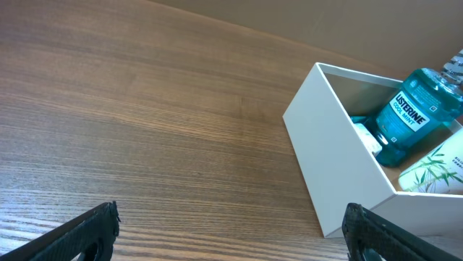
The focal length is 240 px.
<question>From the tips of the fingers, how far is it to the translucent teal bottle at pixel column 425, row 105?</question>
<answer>325 mm</answer>
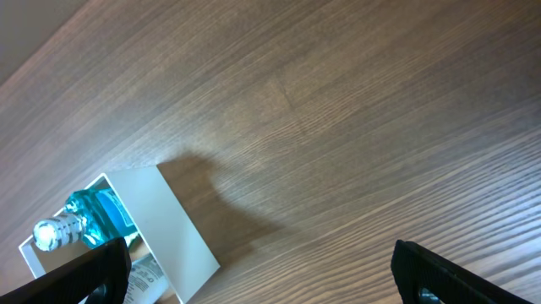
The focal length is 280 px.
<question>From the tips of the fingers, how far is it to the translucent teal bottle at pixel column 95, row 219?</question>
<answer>288 mm</answer>
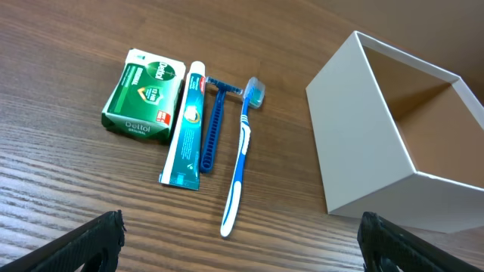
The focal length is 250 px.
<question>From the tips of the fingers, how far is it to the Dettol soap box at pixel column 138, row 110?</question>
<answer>151 mm</answer>
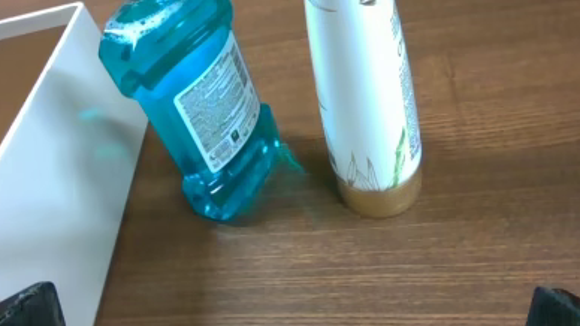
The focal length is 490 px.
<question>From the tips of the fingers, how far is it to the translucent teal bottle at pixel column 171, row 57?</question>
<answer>151 mm</answer>
